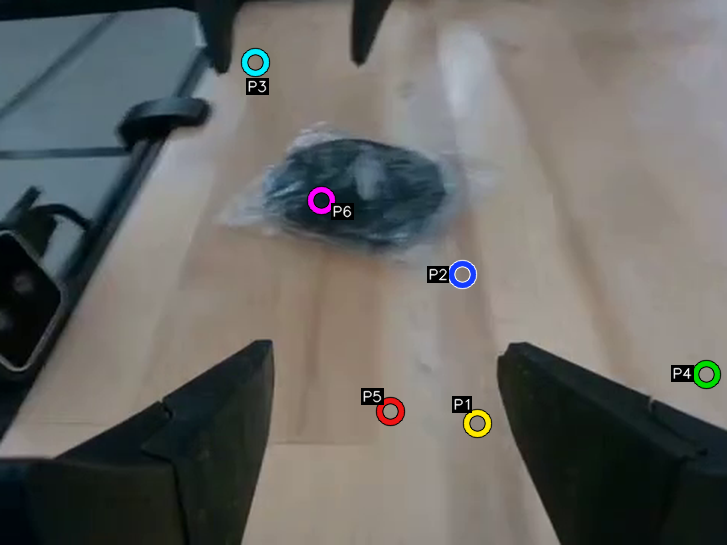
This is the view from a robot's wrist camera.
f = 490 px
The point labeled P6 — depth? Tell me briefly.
It's roughly 24.0 centimeters from the lens.
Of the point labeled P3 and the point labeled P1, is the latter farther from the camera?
no
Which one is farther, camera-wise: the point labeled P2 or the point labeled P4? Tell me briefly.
the point labeled P2
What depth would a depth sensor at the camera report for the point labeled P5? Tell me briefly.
Depth: 17.2 centimeters.
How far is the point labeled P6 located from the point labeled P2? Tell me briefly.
I get 7.7 centimeters.
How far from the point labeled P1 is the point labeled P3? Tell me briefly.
I get 32.1 centimeters.
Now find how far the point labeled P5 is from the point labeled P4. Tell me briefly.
About 11.2 centimeters, straight-line.
